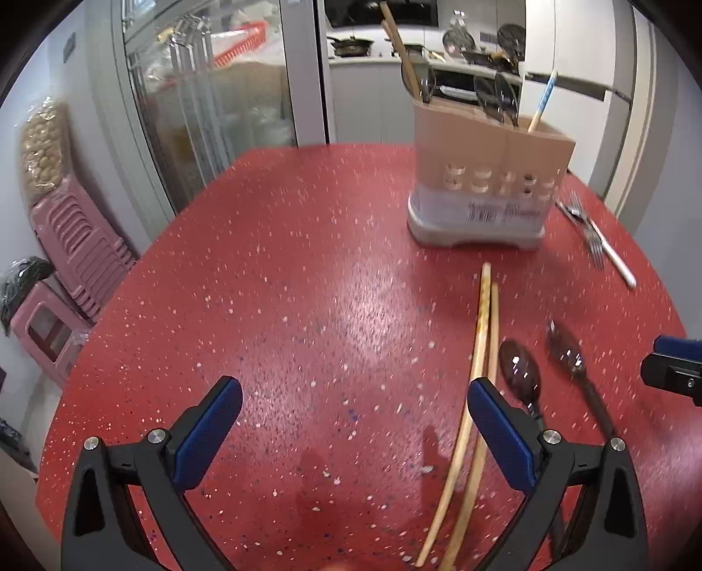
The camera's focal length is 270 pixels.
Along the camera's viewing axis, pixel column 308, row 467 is 80 mm out.
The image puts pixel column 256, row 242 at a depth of 161 mm.
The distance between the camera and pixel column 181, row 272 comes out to 151 mm.
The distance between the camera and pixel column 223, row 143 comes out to 574 mm.
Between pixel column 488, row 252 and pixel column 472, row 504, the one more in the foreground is pixel column 472, row 504.
